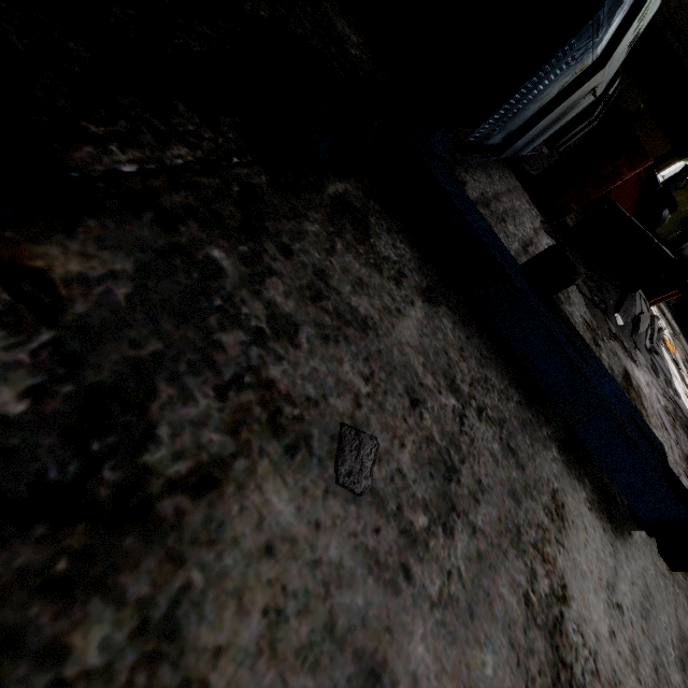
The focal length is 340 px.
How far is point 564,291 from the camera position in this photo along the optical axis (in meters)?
3.10

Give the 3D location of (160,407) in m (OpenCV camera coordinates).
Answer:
(-0.34, 0.12, 0.64)

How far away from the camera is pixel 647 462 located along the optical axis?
1.44 metres

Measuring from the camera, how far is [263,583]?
2.05ft

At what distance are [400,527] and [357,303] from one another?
66cm

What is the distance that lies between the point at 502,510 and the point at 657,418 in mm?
3274

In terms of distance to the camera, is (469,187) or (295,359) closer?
(295,359)

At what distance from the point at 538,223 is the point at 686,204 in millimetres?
19443

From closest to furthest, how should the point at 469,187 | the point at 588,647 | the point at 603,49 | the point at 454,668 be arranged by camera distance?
the point at 454,668, the point at 588,647, the point at 469,187, the point at 603,49

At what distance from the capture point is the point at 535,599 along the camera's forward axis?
108 cm

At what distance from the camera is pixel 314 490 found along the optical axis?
0.76 meters

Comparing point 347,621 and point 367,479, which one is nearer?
point 347,621

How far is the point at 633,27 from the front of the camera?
309 centimetres

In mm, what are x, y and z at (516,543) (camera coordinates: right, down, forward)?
(569, 657, 1134)

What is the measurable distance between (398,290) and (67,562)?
1.16 metres

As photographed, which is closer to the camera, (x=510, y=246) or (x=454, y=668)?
(x=454, y=668)

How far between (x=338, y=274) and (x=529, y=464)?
1092mm

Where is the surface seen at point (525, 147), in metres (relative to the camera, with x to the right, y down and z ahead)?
(2.38, -2.58, 4.52)

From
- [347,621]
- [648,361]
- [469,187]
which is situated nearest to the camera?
[347,621]

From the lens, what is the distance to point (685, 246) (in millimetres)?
6316

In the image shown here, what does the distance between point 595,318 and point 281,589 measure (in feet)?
12.7

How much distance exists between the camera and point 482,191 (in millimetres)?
2754

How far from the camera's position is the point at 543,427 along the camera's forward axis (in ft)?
5.36
